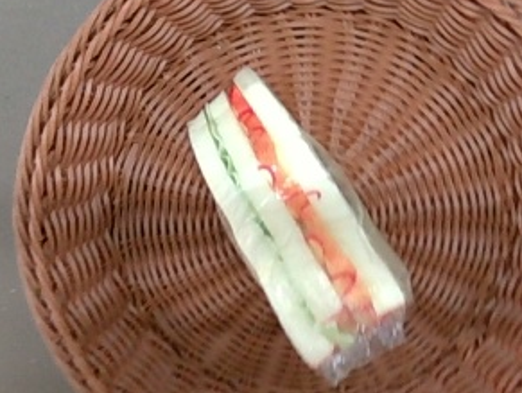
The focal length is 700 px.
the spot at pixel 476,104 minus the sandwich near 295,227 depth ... 7.9cm
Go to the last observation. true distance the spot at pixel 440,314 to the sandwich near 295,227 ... 13.7cm
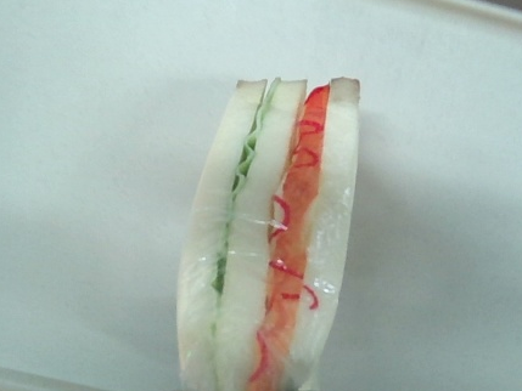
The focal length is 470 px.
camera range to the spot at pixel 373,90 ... 22.2cm
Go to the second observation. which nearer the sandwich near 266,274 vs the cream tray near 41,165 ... the sandwich
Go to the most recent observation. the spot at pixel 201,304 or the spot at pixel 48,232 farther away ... the spot at pixel 48,232
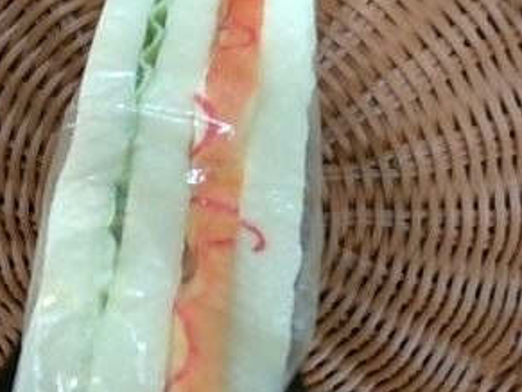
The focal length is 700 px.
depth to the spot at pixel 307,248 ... 13.3cm
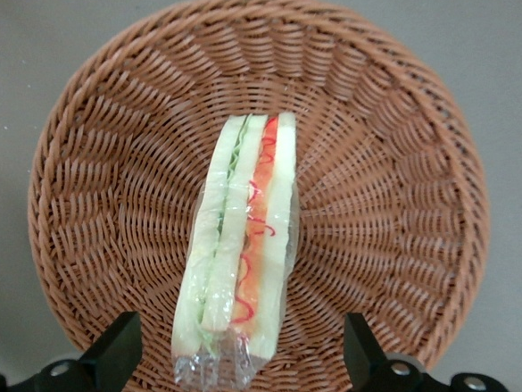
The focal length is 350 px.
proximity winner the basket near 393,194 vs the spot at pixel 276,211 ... the spot at pixel 276,211
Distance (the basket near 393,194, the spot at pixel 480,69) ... 10.7cm
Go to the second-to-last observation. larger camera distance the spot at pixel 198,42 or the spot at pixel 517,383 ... the spot at pixel 517,383
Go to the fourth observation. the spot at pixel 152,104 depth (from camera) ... 24.6cm
